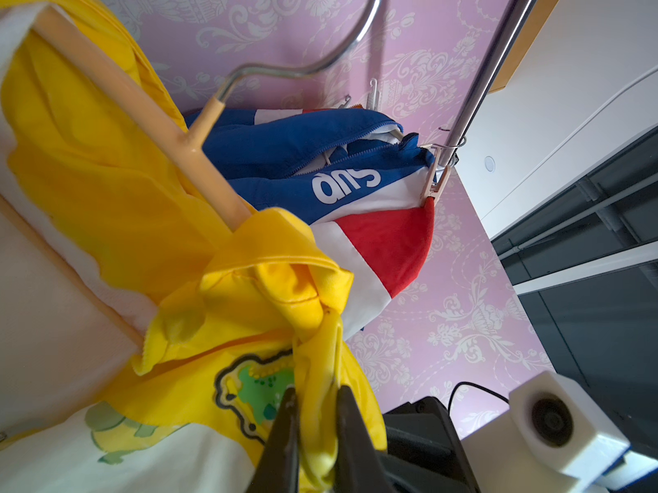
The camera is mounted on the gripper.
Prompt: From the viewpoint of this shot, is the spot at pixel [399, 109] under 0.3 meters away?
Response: No

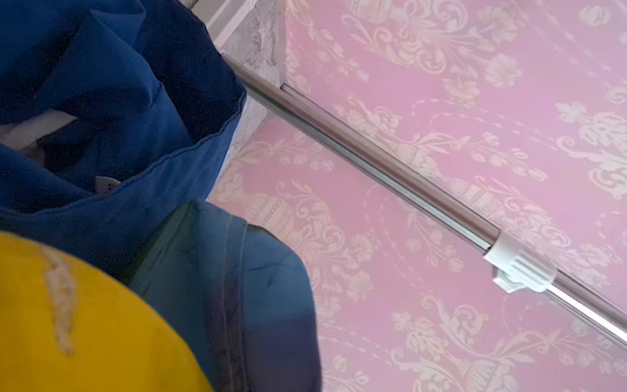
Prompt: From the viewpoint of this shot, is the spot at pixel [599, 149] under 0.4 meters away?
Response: No

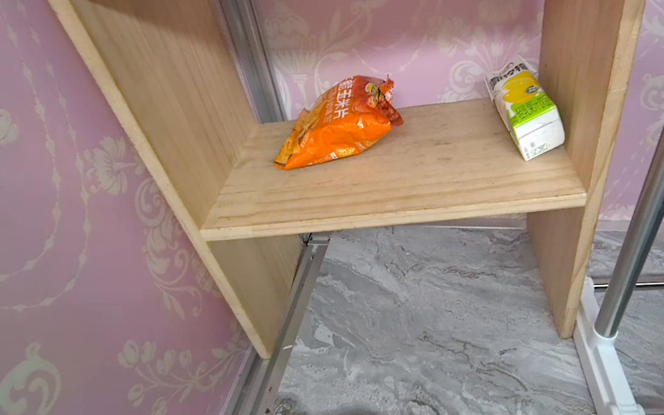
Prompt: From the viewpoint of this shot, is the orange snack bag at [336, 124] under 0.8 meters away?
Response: Yes

